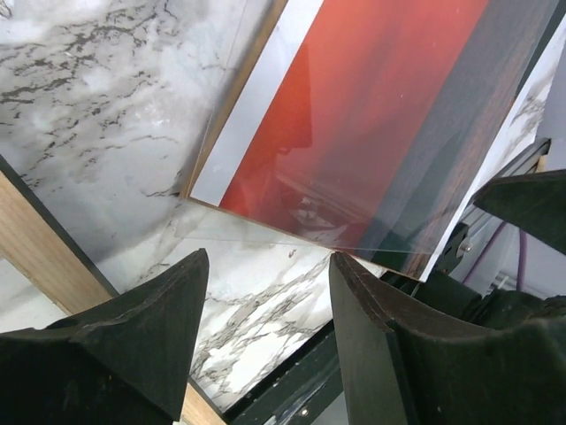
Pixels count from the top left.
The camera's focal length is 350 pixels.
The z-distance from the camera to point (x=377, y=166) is 241 mm.
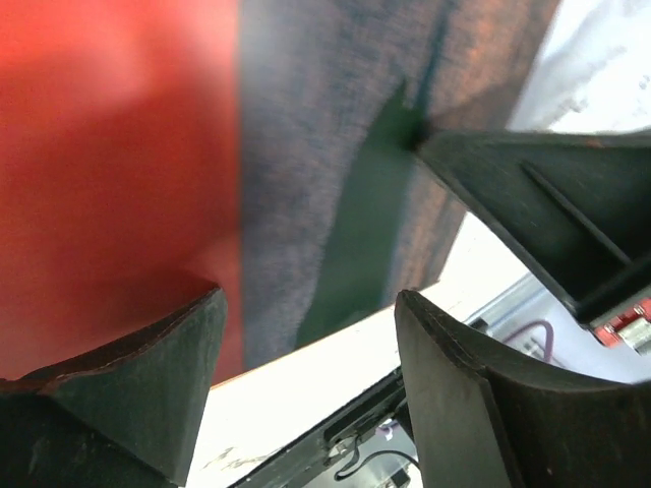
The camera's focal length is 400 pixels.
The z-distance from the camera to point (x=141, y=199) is 106 mm.
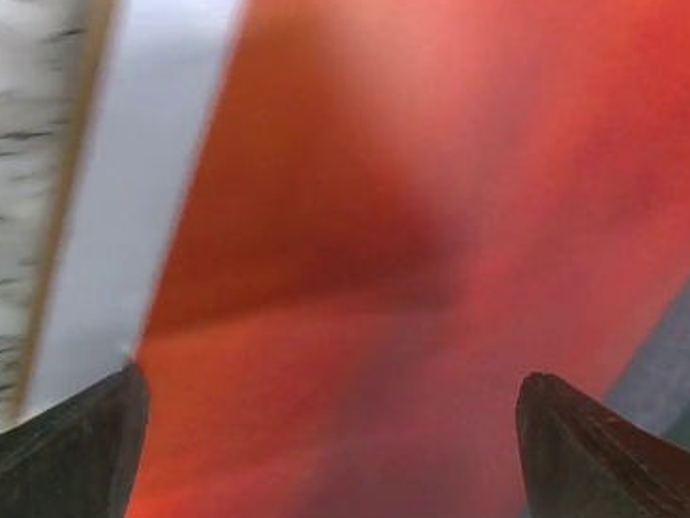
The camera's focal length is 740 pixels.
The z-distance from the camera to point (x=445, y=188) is 148 mm.
